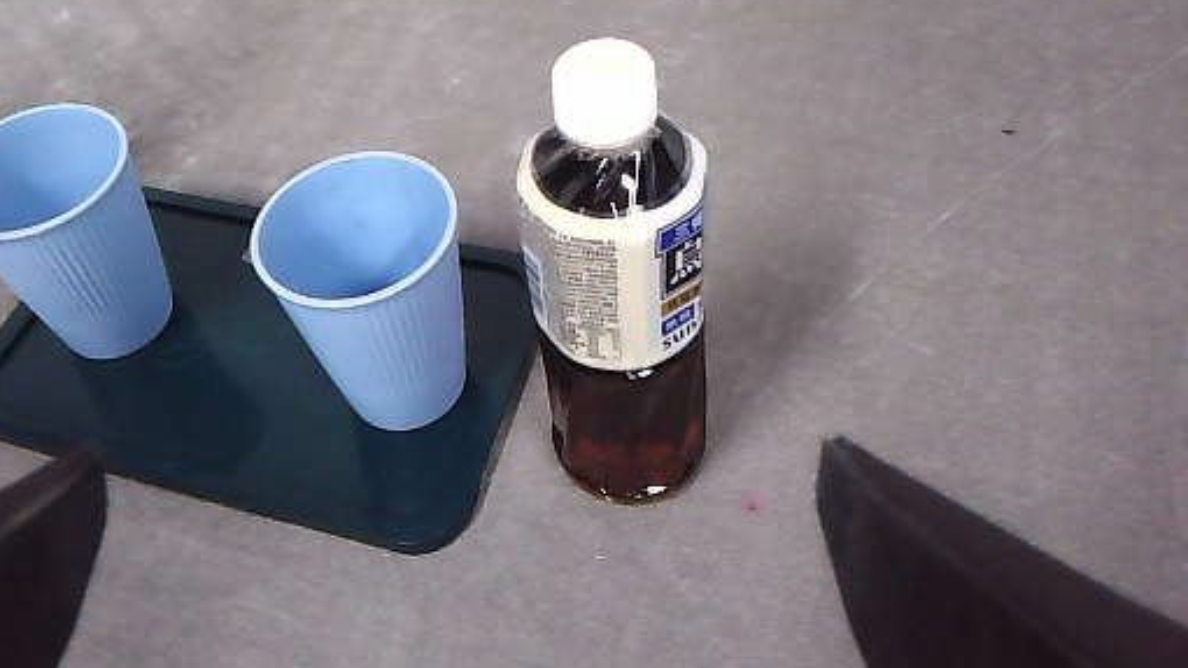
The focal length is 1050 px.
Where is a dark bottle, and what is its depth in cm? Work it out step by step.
Location: (625, 280)
Edges: (525, 271), (702, 271)
Span in the image = 702 - 525 = 177 px
Physical span ≈ 5.8 cm
Depth = focal length * physical span / span in the image = 1050 * 5.8 / 177 = 34.4 cm
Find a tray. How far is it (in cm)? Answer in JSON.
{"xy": [236, 438], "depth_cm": 47.4}
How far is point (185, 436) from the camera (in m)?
0.479
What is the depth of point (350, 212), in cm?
45.2
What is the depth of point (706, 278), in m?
0.505
